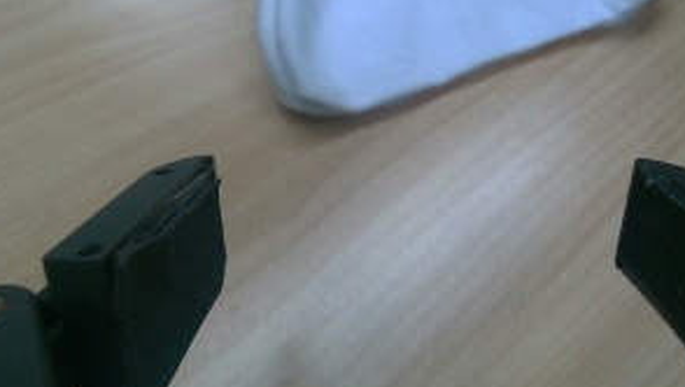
* **camera-to-spot at pixel [551, 150] distance:** 18 cm.
* **the spot at pixel [644, 80] to the spot at pixel [434, 374] dist:** 15 cm.
* **the spot at pixel [59, 327] depth estimate:** 7 cm.
* **depth reading for the spot at pixel [644, 61]:** 20 cm.
* **dist the spot at pixel [390, 94] to the spot at pixel [644, 61]:** 11 cm.
